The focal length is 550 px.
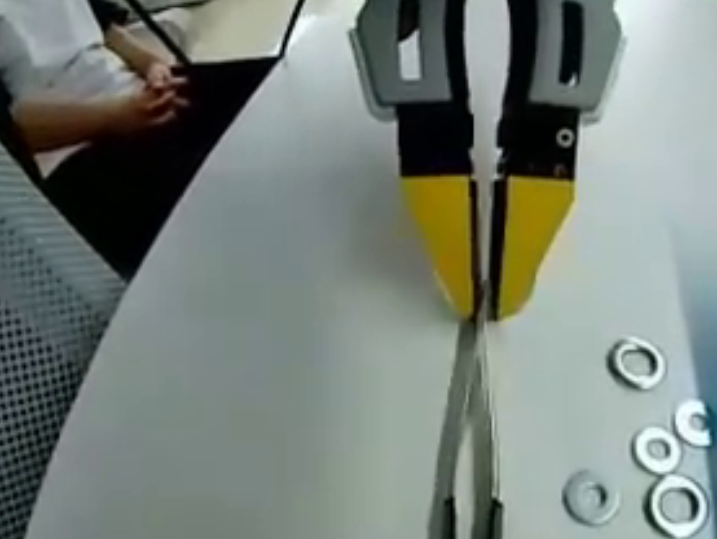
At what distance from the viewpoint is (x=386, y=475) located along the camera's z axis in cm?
14.3

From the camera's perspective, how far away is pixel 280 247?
21.3 cm

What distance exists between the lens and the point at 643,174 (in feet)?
0.730

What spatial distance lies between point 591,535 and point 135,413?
14.5 cm

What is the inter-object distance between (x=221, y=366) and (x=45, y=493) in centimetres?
7.7

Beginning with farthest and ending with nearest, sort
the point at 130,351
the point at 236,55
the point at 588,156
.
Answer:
the point at 236,55 → the point at 588,156 → the point at 130,351

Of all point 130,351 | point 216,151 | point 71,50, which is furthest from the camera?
point 71,50

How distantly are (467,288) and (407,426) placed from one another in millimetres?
46

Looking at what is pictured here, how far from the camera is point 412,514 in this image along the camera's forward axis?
0.134 meters

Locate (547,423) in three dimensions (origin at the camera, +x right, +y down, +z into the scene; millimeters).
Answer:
(54, 44, 146)

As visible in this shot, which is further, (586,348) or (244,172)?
(244,172)

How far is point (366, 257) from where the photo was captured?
20.3cm

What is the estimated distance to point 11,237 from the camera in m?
0.177

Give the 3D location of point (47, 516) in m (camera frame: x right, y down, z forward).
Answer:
(-0.105, 0.073, 0.144)

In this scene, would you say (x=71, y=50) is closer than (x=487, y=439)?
No

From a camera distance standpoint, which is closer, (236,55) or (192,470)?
(192,470)

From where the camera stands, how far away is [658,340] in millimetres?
160

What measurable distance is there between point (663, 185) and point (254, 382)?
190 mm

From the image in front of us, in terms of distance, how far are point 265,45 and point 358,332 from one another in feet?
7.809

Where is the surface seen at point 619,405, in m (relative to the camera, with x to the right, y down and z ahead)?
(0.077, 0.040, 0.146)

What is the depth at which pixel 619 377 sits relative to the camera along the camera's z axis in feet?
0.503

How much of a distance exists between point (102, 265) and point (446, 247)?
0.469ft

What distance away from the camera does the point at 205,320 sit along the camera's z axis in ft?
0.628
